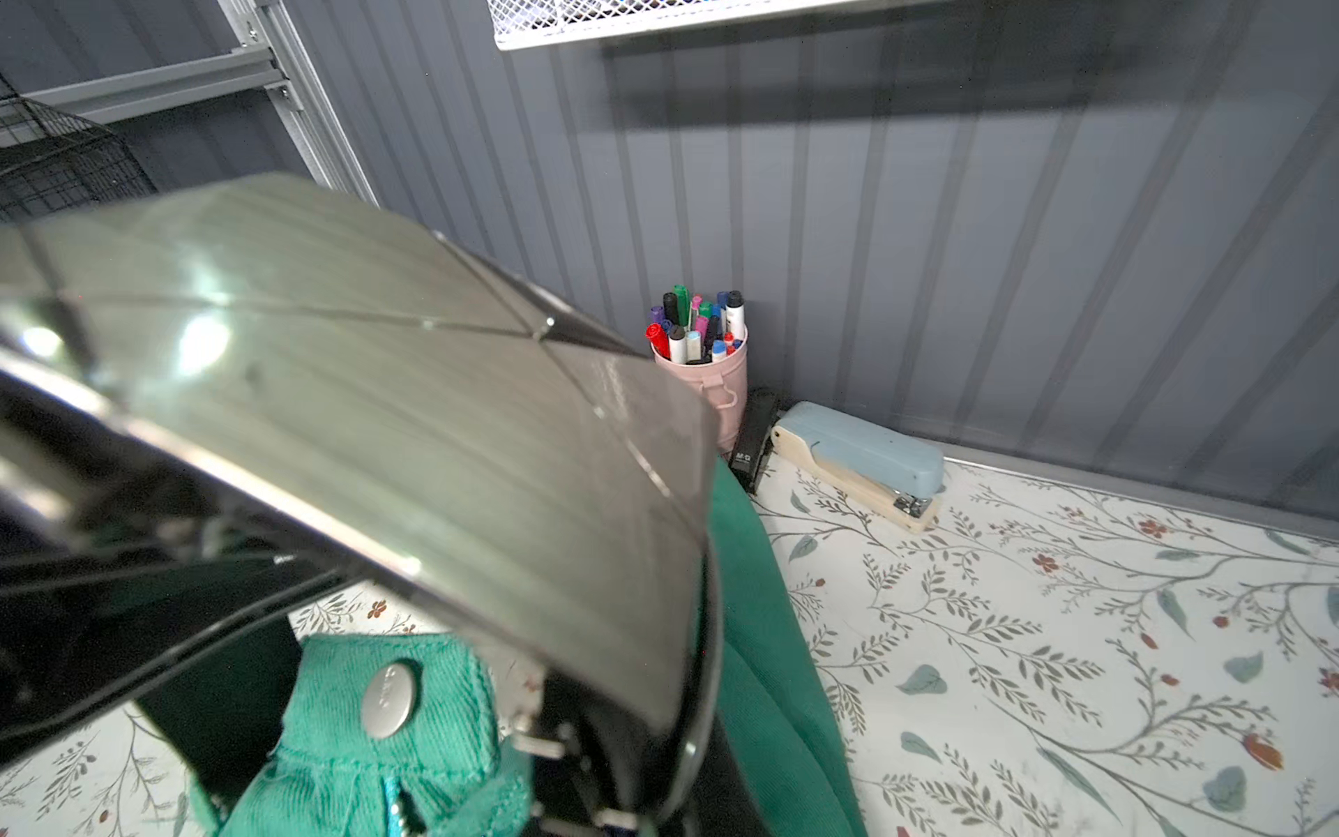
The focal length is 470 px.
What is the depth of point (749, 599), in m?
0.355
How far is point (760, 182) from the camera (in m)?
0.418
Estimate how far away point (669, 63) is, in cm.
39.4
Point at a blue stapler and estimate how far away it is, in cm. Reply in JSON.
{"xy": [867, 460], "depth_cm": 40.4}
